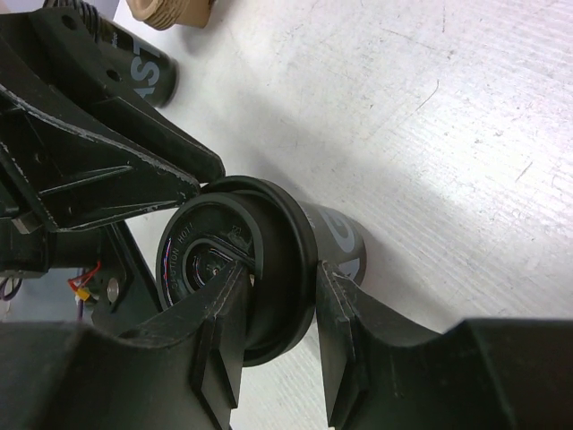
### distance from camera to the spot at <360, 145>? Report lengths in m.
approx. 0.236 m

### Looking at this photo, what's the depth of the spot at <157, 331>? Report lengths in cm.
approx. 7.5 cm

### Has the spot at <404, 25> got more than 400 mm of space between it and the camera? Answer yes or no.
no

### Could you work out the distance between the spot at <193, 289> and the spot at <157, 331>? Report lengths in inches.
approx. 3.5 in

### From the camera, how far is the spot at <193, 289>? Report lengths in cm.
approx. 16.3 cm

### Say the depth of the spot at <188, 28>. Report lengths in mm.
approx. 398 mm

